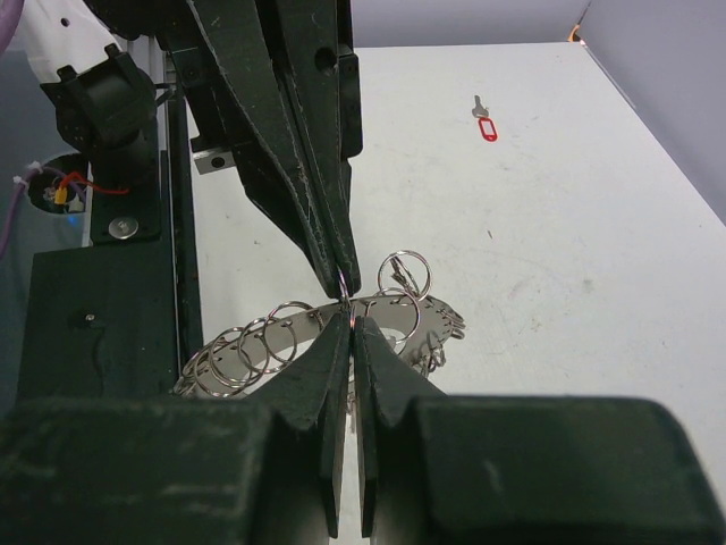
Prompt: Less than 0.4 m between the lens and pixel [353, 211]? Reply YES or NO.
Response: NO

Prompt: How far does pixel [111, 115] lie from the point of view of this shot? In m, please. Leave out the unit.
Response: 0.410

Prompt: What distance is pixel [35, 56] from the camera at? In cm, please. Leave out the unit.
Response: 37.3

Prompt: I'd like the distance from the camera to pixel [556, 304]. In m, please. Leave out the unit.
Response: 0.510

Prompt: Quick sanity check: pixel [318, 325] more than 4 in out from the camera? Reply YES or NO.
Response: YES

